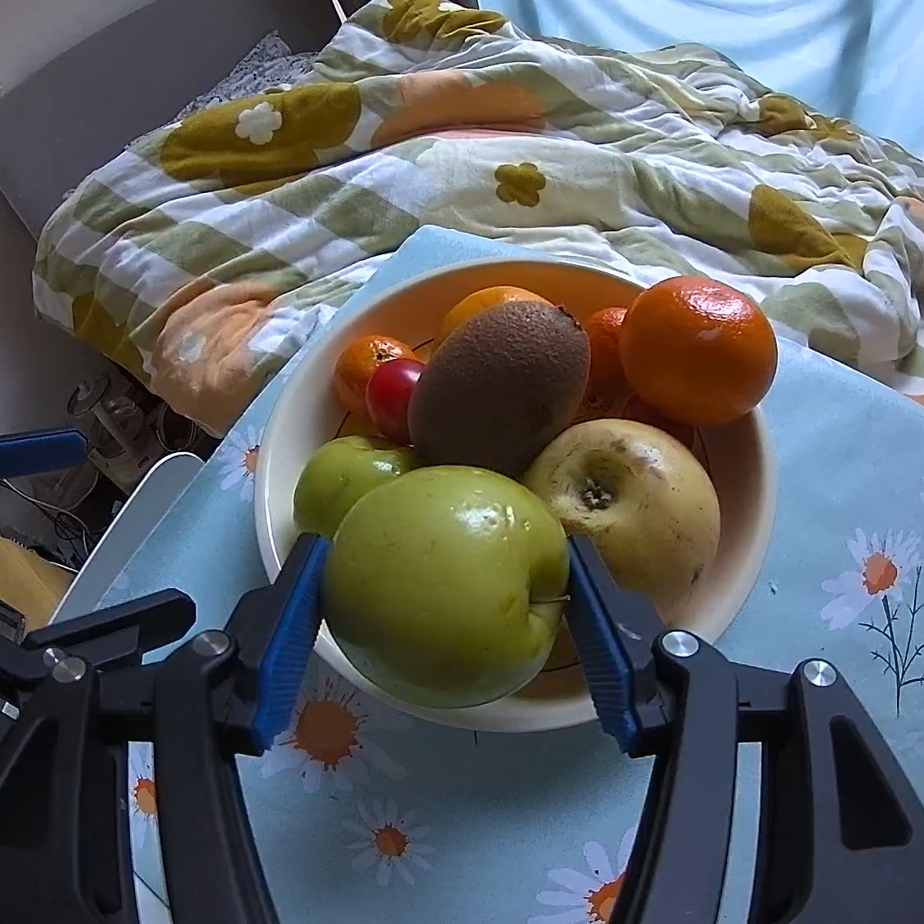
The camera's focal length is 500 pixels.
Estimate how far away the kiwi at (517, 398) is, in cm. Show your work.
Physical size ≈ 4.8 cm
Opposite edges: (433, 356), (569, 424)
Size in the image = sqrt((569 - 433)^2 + (424 - 356)^2) = 152 px
Distance from the camera = focal length * physical size / size in the image = 500 * 4.8 / 152 = 15.8 cm
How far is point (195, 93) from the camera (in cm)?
91.4
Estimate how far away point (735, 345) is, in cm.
13.9
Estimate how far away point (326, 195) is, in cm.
62.8
